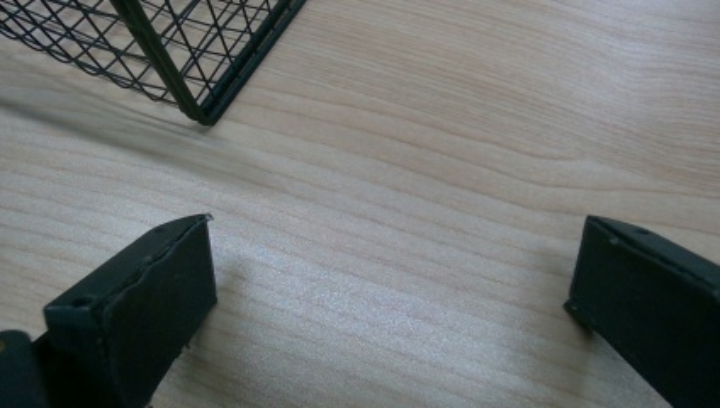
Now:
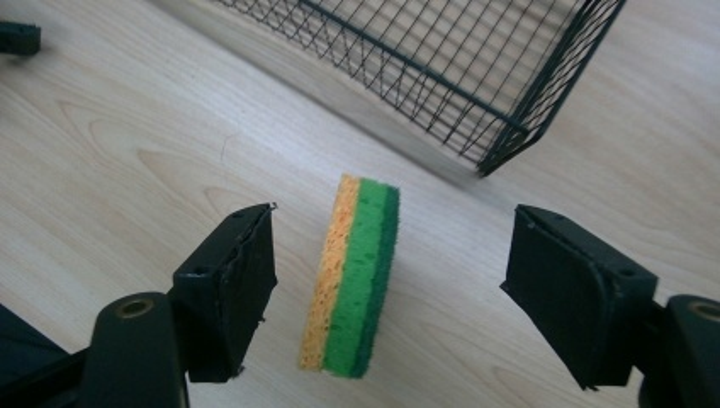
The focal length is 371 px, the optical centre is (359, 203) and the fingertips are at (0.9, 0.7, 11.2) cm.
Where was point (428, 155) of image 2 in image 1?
[102, 114]
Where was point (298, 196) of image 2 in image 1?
out of view
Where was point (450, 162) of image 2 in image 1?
[144, 117]
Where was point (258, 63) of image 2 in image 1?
out of view
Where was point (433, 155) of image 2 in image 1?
[111, 112]
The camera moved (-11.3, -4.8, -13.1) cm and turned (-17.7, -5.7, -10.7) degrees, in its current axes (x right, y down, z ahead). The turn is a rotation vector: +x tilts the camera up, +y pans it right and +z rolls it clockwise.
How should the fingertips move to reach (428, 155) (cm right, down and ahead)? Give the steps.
Match in image 1: (102, 114)
Lens distortion: small
Corrected for the turn = (102, 114) rotated by (17.7, 5.7, 10.7) degrees = (153, -60)
Parallax in x = 153 − 428 = -275 px
Pixels from centre = 153 − 359 = -206 px
Depth = (focal length × move right − pixels from centre × move ahead) / parallax = (371 × (-11.3) − (-206) × (-13.1)) / (-275) = (-4192.3 − 2698.6) / (-275) = -6890.9 / (-275) = 25.1 cm
Right of the camera = (x − centre x) × depth / focal length = (428 − 359) × 25.1 / 371 = 4.7 cm
Down from the camera = (y − centre y) × depth / focal length = (155 − 203) × 25.1 / 371 = -3.2 cm
From the fingertips = (right, down, depth) − fingertips = (4.7, -3.2, 25.1) − (0.9, 0.7, 11.2) = (3.8, -3.9, 13.9) cm
Would the fingertips close on that exact spot? no
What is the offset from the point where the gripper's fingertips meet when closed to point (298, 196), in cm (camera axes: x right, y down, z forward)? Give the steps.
Match in image 1: out of view, so can't triangulate
Depth by eye ≈ 24.3 cm
Right of the camera = (x − centre x) × depth / focal length = (298 − 359) × 24.3 / 371 = -4.0 cm
Down from the camera = (y − centre y) × depth / focal length = (196 − 203) × 24.3 / 371 = -0.5 cm
From the fingertips = (right, down, depth) − fingertips = (-4.0, -0.5, 24.3) − (0.9, 0.7, 11.2) = (-4.9, -1.2, 13.1) cm
Would the fingertips close on that exact spot? no
